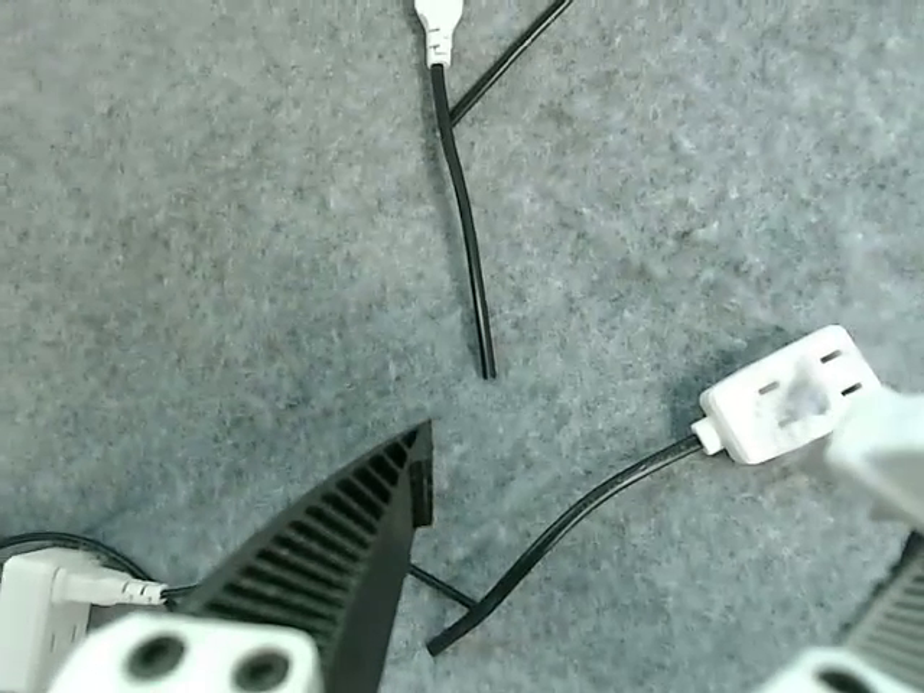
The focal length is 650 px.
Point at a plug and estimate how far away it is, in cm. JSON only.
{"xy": [787, 400], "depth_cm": 20.8}
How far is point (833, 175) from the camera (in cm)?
23.4
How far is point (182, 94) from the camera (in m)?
0.291
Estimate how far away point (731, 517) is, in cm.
22.4
